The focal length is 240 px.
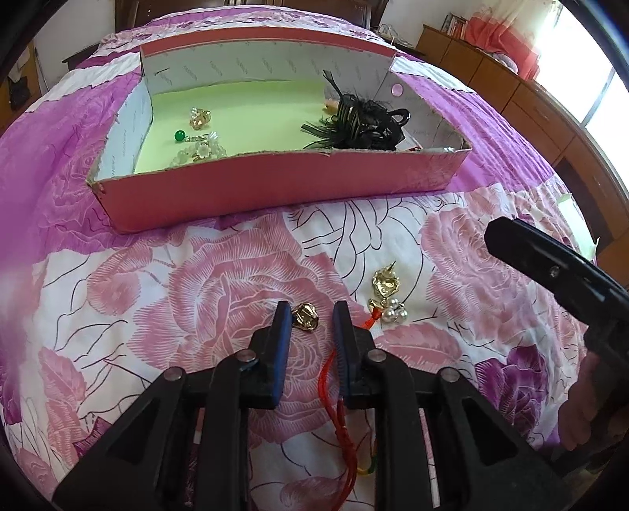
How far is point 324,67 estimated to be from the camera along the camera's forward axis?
0.21m

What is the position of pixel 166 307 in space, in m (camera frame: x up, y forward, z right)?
(-0.028, 0.103, -0.072)

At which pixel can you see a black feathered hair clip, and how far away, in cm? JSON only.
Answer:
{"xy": [362, 118], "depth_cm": 15.7}

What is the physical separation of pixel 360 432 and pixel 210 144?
21.3 centimetres

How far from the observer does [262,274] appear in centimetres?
12.7

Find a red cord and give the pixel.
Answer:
(338,405)

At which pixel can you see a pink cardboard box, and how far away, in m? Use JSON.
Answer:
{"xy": [275, 185], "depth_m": 0.127}

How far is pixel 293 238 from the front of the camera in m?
0.14

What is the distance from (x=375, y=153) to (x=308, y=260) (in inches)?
2.80

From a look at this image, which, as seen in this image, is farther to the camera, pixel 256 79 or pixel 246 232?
pixel 256 79

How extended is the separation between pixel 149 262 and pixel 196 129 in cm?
13.3

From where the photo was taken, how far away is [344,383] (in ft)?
0.22

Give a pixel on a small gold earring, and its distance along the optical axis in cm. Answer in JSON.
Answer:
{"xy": [308, 317], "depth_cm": 11.8}

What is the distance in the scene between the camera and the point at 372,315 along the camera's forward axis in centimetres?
12.4

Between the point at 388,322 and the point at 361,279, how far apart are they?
0.094 ft

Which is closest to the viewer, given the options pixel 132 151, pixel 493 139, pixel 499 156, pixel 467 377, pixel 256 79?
pixel 467 377

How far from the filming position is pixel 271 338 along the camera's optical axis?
3.39 inches

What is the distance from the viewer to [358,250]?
0.14 meters

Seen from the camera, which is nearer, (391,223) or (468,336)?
(468,336)

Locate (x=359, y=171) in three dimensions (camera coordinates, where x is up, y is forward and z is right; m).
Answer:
(0.047, 0.136, 0.029)

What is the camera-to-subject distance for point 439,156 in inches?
5.69
